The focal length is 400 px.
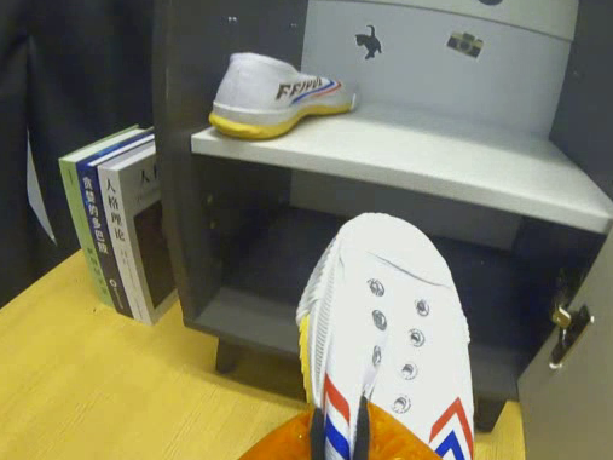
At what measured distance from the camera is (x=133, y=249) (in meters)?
0.444

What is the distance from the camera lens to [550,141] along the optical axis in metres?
0.412

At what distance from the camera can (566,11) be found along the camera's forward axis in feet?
1.114

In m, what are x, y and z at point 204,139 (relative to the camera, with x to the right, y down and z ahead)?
(-0.080, -0.081, 0.295)

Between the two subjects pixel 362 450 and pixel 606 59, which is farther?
pixel 606 59

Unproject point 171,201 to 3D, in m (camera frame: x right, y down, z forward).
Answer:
(-0.109, -0.027, 0.306)

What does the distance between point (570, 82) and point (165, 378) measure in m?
0.630

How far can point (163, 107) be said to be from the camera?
266 millimetres

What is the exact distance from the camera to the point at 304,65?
0.485 metres

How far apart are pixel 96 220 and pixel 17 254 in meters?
0.499

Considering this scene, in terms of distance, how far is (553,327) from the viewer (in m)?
0.268

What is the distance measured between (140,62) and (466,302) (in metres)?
0.699

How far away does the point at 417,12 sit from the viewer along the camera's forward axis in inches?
16.13

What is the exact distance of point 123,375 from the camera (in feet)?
1.383

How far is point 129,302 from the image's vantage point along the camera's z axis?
1.623 ft

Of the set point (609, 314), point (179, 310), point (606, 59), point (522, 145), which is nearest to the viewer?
point (609, 314)

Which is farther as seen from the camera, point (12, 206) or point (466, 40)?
point (12, 206)

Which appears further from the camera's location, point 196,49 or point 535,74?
point 535,74

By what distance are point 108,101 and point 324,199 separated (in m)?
0.504

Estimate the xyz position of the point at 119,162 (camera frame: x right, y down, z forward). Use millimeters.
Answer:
(-212, -88, 407)

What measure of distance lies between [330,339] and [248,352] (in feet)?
1.151

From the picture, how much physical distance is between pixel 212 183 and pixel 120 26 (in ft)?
1.759

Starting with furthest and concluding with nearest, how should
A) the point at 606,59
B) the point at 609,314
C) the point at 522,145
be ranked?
1. the point at 522,145
2. the point at 606,59
3. the point at 609,314
